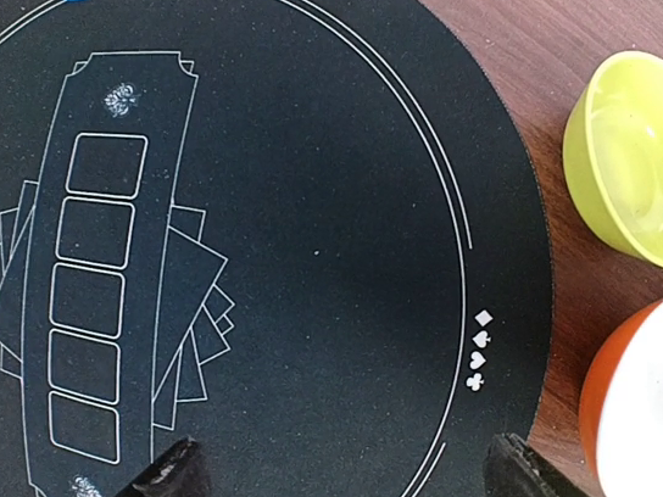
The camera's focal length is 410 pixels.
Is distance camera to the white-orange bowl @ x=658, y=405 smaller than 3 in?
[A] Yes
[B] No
[B] No
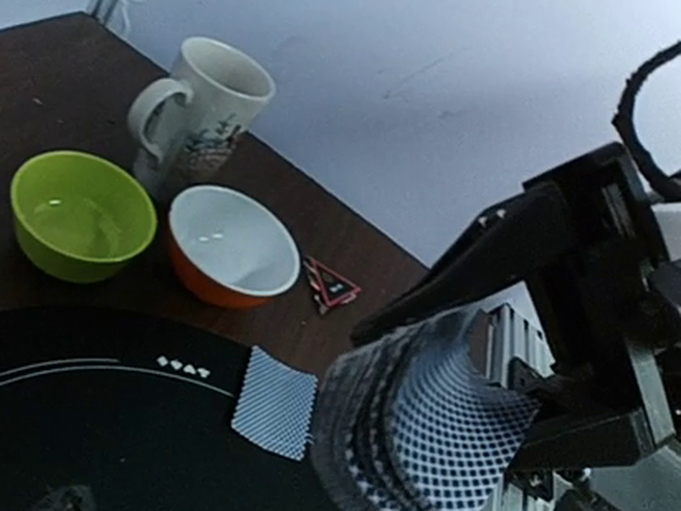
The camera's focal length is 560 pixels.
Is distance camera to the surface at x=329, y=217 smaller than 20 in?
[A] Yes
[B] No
[B] No
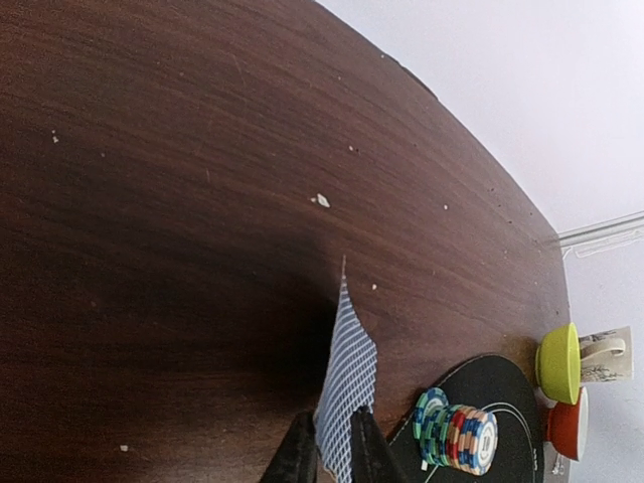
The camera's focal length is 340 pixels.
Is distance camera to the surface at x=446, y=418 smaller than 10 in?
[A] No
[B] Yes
[B] Yes
